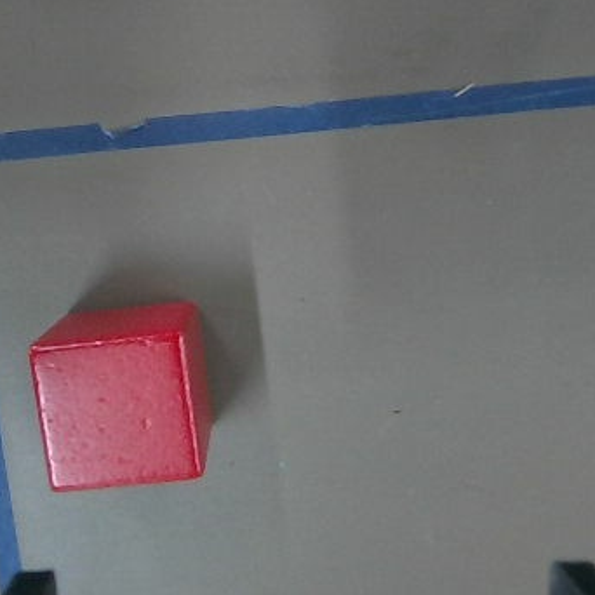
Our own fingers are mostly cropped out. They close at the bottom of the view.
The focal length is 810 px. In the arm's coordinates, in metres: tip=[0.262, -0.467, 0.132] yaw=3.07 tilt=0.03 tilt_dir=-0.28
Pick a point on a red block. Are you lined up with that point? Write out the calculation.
Red block: at (120, 388)
Where the gripper would land: (284, 408)
Error right in the image ≈ -0.051 m
Error up in the image ≈ 0.019 m
Image right, in the arm's axes = (cos(yaw), sin(yaw)) = (cos(3.07), sin(3.07)) = (-0.997, 0.072)
Image up, in the arm's axes = (-sin(yaw), cos(yaw)) = (-0.072, -0.997)
Move = error right * image right + error up * image up = -0.051 * (-0.997, 0.072) + 0.019 * (-0.072, -0.997) = (0.049, -0.023) m
Target = tip + move = (0.262, -0.467) + (0.049, -0.023) = (0.311, -0.490) m
Length of the move = sqrt(0.049^2 + (-0.023)^2) = 0.054 m
Lined up (within 0.02 m)? 0.054 >= 0.02, so no
